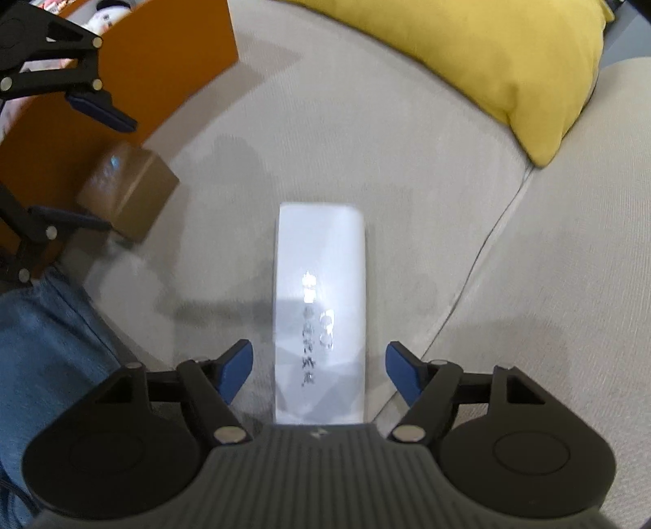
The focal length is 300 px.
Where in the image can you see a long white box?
[320, 309]

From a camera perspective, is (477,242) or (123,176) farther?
(477,242)

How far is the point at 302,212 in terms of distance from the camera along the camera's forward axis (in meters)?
0.18

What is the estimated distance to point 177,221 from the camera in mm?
198

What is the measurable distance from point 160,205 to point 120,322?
9.2 centimetres

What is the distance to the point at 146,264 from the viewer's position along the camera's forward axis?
19.1cm

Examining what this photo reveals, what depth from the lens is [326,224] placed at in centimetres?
17.8

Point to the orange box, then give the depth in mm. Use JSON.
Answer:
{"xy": [122, 69], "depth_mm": 137}

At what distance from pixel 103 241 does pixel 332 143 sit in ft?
0.66

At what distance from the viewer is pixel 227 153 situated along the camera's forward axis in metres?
0.21

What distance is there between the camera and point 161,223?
196mm

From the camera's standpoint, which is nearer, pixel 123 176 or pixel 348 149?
pixel 123 176

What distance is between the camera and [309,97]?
0.22 meters

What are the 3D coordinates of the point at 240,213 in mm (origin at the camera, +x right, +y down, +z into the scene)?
(-63, -47, 204)

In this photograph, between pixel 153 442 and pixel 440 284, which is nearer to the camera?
pixel 153 442

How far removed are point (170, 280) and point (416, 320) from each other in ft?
0.56

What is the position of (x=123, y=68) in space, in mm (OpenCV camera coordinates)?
(-147, -150, 137)

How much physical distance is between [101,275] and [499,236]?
31.5 cm

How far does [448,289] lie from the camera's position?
0.666 feet
